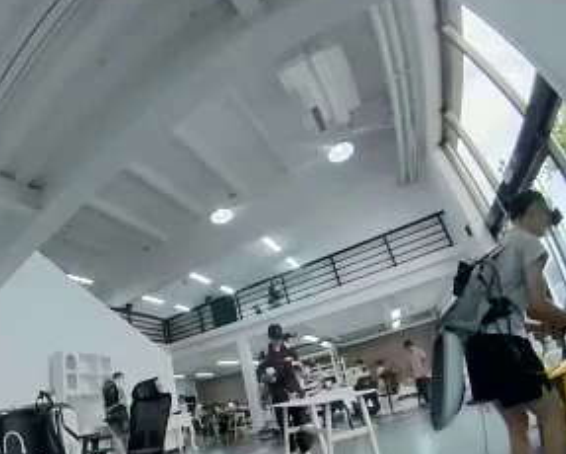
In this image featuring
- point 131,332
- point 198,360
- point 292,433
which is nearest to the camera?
point 292,433

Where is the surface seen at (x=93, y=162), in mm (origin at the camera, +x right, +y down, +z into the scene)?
(-1106, -456, 1610)

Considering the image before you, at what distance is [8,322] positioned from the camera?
7.738 ft

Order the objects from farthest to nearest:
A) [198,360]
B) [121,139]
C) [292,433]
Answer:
[198,360] → [292,433] → [121,139]

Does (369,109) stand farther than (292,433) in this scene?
Yes

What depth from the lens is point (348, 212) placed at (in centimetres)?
765.3

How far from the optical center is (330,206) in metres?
7.832

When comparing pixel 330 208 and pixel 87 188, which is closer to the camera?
pixel 87 188

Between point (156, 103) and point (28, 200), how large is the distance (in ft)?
4.109

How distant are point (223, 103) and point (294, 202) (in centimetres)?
313.7

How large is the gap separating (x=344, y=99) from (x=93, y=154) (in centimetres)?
483.7

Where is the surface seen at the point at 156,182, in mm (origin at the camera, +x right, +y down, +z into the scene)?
(-2650, -1068, 6200)

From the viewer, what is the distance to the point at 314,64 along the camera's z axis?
15.656ft

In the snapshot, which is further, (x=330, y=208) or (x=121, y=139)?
(x=330, y=208)

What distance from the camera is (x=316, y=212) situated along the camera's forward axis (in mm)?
7932

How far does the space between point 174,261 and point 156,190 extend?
239.5cm

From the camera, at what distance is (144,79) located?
1.572 metres

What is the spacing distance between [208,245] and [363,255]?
393.9cm

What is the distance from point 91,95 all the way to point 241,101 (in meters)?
4.220

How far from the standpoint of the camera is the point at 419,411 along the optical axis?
5.015 meters

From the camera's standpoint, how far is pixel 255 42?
1436 millimetres

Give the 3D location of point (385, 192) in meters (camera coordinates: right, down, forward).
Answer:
(2.413, -0.852, 7.434)

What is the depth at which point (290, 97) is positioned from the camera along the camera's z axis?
18.868 ft
